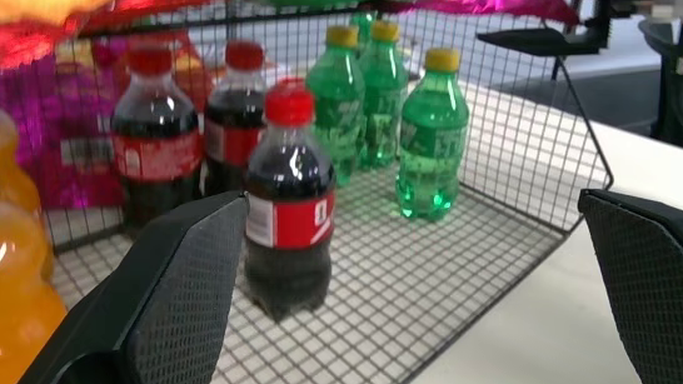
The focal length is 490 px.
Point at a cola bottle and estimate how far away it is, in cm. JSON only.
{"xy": [290, 179], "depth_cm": 29.4}
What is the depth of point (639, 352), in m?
0.081
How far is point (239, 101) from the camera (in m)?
0.376
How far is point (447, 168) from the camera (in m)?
0.439
